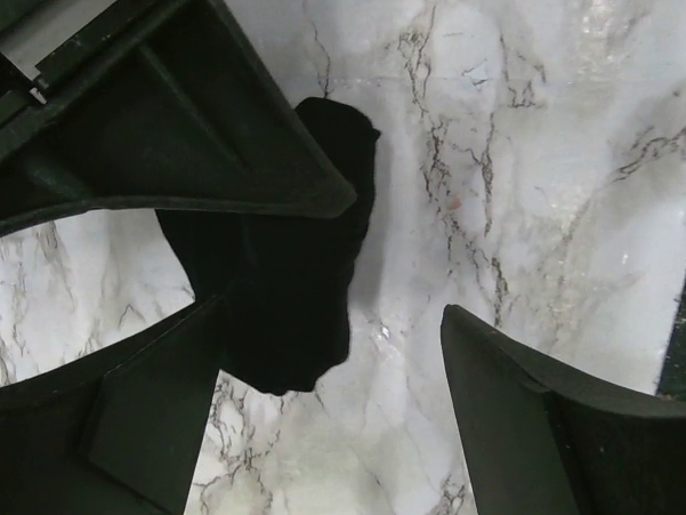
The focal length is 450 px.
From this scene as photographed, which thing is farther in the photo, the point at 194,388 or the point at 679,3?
the point at 679,3

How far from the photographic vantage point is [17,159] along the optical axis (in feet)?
0.35

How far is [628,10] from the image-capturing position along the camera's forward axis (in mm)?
156

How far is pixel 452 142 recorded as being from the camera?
0.590 ft

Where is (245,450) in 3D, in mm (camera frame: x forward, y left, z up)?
(239, 52, -104)

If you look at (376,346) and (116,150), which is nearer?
(116,150)

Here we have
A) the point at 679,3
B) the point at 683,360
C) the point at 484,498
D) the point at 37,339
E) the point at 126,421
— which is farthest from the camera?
the point at 37,339

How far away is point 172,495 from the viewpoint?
0.348ft

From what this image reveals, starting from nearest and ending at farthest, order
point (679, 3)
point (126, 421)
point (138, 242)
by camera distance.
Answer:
point (126, 421)
point (679, 3)
point (138, 242)

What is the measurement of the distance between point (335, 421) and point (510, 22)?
0.626 ft

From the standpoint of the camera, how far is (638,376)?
0.603ft

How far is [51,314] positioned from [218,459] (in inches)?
4.88

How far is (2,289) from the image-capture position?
0.25 metres

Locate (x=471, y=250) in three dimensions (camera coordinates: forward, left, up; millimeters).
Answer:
(188, -54, 3)

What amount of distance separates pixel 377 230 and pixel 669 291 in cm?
11.8

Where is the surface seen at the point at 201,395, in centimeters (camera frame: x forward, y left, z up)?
(12.5, 4.0, -3.9)

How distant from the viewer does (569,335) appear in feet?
0.61

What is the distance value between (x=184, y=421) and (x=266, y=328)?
1.86 inches

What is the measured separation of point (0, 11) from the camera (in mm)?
89

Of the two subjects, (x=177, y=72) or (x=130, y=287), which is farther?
(x=130, y=287)

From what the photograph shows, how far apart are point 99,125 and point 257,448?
18.3 centimetres

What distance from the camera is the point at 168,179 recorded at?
0.13 meters

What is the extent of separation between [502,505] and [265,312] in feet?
0.30
